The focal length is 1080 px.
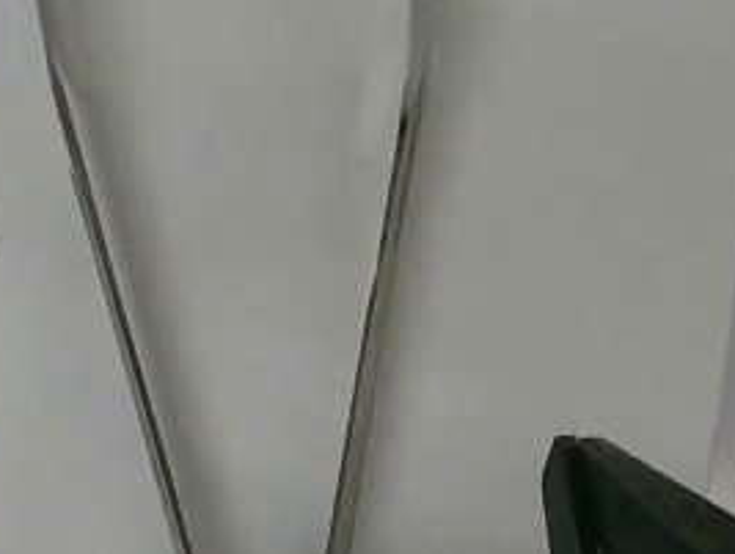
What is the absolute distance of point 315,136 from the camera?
1.099ft

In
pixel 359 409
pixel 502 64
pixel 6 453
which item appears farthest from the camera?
pixel 502 64

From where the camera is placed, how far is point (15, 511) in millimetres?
303

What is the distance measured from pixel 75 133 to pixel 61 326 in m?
0.058

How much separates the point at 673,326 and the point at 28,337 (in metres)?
0.200

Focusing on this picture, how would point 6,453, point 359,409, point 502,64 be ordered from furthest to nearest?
1. point 502,64
2. point 359,409
3. point 6,453

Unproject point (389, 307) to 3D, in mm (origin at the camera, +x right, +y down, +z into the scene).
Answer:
(6, 9, 333)

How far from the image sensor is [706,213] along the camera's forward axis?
358 mm

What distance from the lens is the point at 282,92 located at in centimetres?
33.5

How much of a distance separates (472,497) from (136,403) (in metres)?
0.106

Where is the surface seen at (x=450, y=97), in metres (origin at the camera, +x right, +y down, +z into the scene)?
(0.025, -0.056, 0.345)

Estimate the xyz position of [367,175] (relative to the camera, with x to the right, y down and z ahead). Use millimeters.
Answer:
(-1, -31, 337)

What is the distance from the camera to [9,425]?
306 millimetres

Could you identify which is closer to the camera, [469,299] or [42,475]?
[42,475]

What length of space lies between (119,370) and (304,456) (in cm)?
6.0

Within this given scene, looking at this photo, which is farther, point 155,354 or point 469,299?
point 469,299

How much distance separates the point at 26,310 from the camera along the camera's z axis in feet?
1.020

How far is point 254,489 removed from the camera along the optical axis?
1.042ft

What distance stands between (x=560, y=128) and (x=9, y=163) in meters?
0.171

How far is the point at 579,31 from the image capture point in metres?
0.357

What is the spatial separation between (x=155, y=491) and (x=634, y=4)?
21.9 cm

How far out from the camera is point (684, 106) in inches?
14.23
